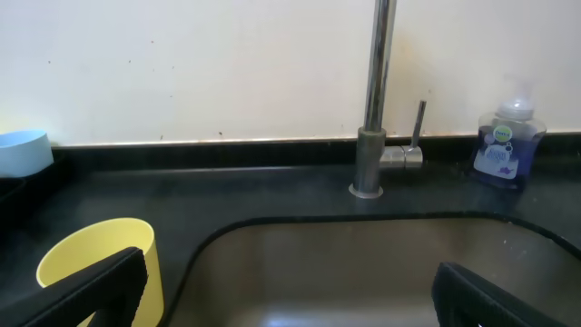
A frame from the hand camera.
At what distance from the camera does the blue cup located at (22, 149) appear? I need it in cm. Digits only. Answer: 38.5
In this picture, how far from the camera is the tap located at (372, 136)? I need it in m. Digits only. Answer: 0.346
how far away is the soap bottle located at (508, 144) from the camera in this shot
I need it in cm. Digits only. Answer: 36.1
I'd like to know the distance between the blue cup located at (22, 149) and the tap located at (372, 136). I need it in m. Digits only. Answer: 0.449
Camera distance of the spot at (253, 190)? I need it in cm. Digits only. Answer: 39.3
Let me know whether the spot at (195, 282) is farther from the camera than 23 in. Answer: No
